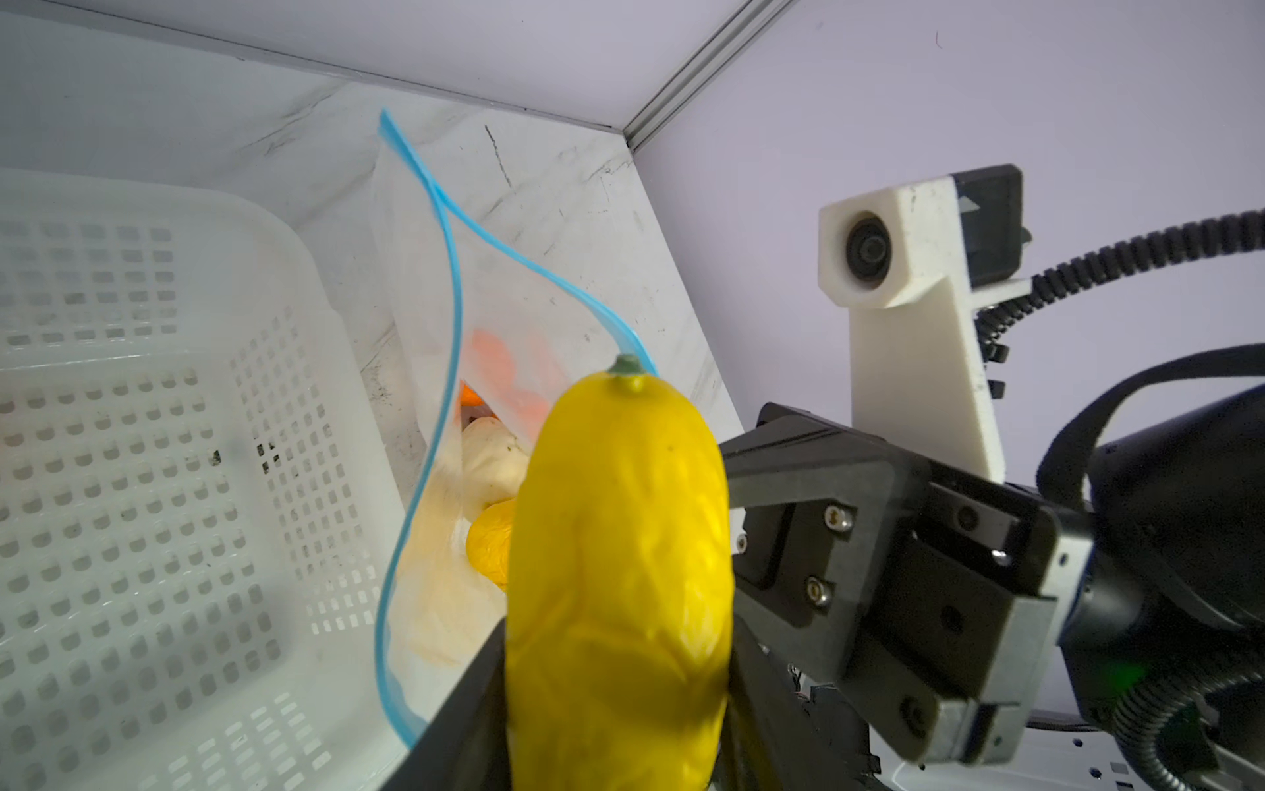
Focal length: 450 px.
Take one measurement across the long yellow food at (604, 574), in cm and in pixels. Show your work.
Actual span ~ 3.7 cm
Endpoints: (509, 571), (732, 578)
Span in pixels = sqrt((732 - 509)**2 + (578 - 571)**2) = 223 px
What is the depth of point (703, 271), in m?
0.746
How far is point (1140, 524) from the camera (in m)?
0.137
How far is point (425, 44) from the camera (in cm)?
43.2
